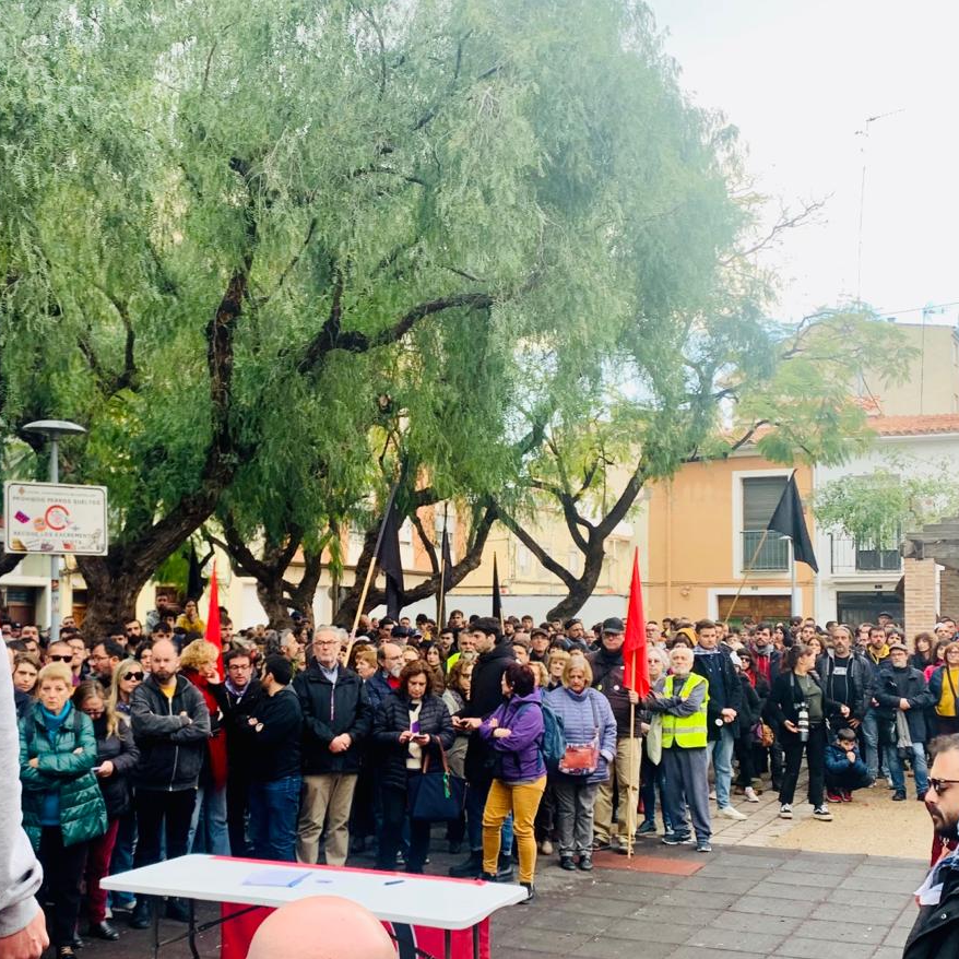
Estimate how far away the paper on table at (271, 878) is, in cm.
577.0
